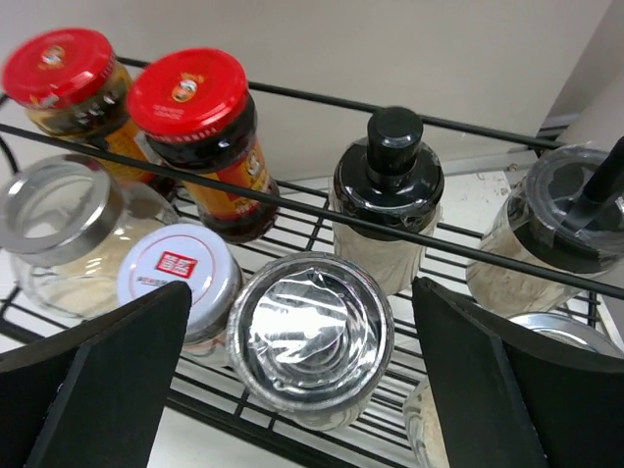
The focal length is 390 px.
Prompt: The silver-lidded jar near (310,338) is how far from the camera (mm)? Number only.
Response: 160

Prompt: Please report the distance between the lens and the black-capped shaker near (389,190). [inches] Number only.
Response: 7.6

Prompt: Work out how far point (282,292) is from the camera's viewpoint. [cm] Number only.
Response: 17.0

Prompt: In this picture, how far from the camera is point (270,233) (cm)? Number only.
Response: 48.1

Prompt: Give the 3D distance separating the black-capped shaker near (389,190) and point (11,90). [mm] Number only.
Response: 220

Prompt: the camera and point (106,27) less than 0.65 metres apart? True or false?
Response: true

